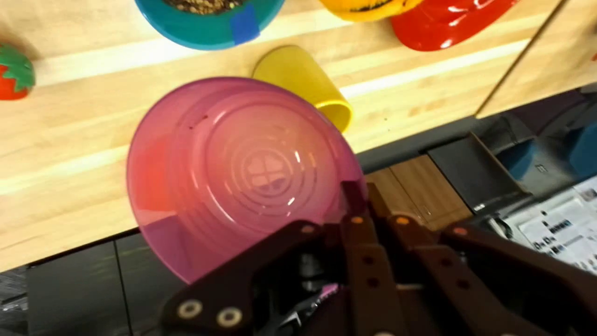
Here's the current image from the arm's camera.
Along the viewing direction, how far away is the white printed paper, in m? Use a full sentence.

The white printed paper lies at roughly 2.920 meters from the camera.

